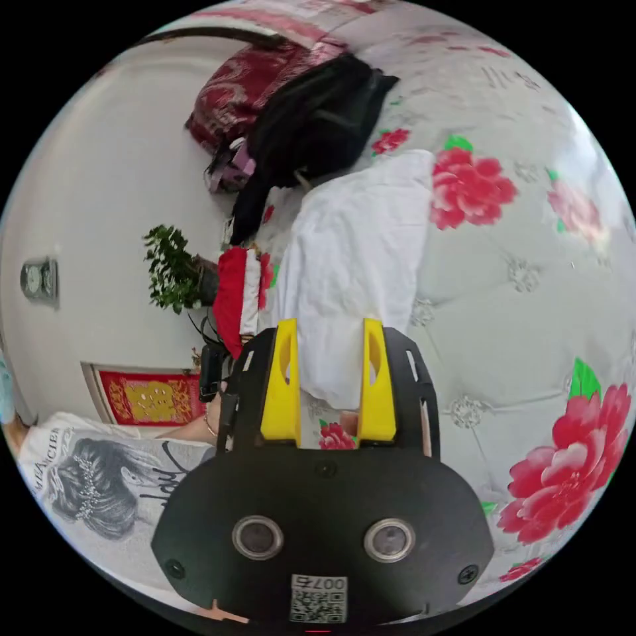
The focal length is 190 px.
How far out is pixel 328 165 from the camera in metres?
0.274

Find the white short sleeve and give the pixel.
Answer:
(357, 264)

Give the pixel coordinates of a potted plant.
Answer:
(174, 268)

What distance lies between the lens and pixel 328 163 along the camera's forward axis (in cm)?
27.0

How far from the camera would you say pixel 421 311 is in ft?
0.650

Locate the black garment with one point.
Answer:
[312,126]
